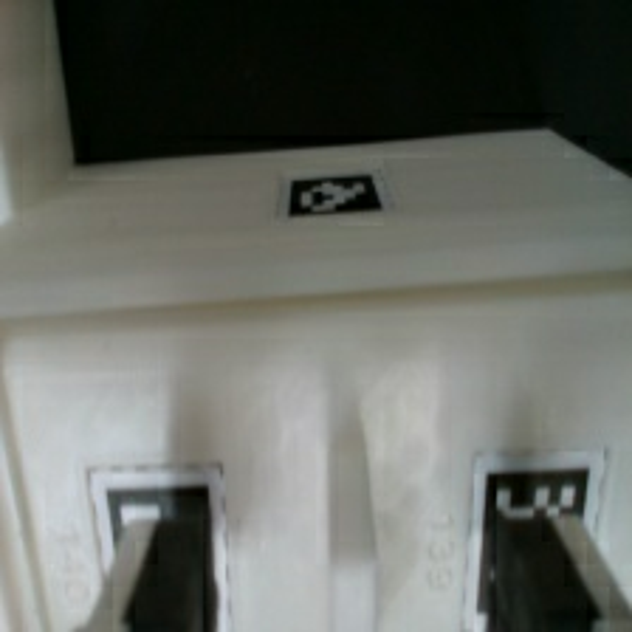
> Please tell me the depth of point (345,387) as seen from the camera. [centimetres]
About 8.1 centimetres
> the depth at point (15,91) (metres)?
About 0.103 metres
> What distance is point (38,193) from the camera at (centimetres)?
About 11.0 centimetres
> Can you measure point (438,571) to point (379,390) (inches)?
About 1.0 inches
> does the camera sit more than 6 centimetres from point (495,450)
Yes
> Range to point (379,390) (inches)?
About 3.2 inches
